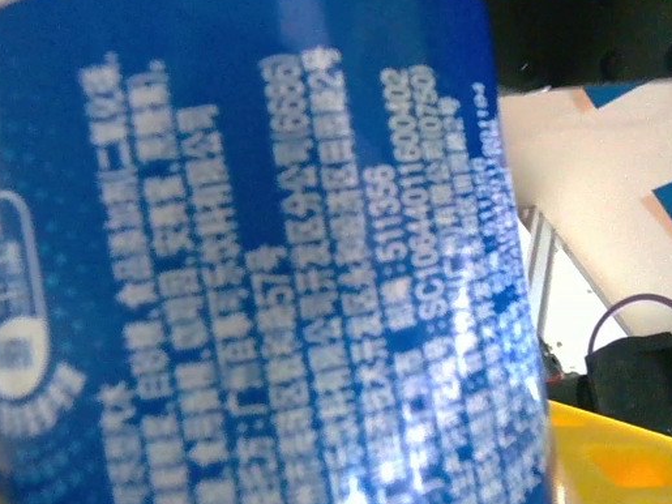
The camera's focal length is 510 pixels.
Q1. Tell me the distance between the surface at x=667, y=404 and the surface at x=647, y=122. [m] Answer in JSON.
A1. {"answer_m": 0.350}

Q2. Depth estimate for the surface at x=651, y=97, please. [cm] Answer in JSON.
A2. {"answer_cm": 55.6}

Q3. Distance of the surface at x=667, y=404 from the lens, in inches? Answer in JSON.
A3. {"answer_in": 14.2}

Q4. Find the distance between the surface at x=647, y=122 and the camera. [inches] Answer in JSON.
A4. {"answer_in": 22.5}

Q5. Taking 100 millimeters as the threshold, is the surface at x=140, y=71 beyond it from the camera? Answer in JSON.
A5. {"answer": false}

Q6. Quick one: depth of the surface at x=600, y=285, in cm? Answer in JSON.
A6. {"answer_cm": 72.4}

